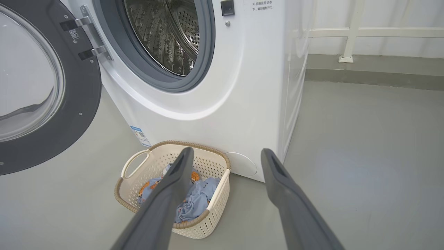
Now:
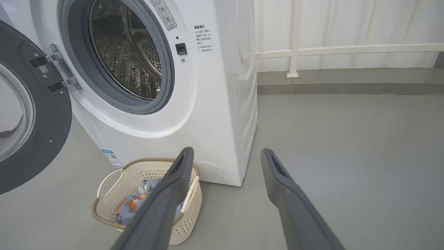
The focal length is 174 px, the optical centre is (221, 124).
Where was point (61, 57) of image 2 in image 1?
[91, 22]
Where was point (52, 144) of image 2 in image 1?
[82, 116]
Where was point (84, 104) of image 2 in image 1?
[114, 77]
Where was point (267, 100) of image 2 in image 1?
[312, 87]
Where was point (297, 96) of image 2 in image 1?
[349, 85]
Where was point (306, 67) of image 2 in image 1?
[362, 52]
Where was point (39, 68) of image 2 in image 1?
[69, 32]
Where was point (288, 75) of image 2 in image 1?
[340, 59]
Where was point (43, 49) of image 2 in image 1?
[72, 11]
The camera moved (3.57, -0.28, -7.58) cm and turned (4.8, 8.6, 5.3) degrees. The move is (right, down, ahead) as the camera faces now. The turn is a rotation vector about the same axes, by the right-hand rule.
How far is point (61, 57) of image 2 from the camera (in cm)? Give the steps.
Same point in image 1: (91, 22)
Lens distortion: too large to triangulate
Depth ≈ 46.6 cm
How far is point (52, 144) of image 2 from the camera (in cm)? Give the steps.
Same point in image 1: (82, 116)
Lens distortion: too large to triangulate
Depth ≈ 48.6 cm
